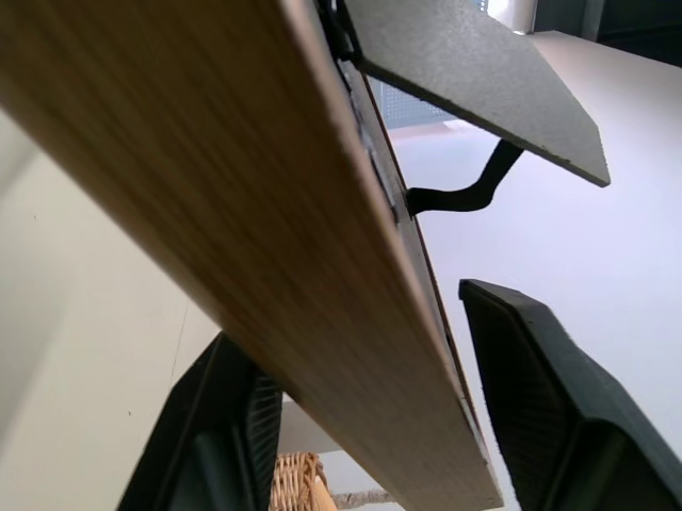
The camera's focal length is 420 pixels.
> How far is point 375,378 from where the picture was taken?
66 millimetres.
> how far is it point 412,334 to point 257,60
41 millimetres.
> In this photo, does point 257,60 lie less than 22 millimetres from the point the shot was taken from? (Y/N)
N.
> is point 412,334 closer than 100 millimetres to the camera
(Y/N)
Y.
> What's the camera's distance to point 224,361?
70 millimetres.
> In terms of distance to the camera, which is greater: point 169,83 or point 248,386?
Point 248,386.
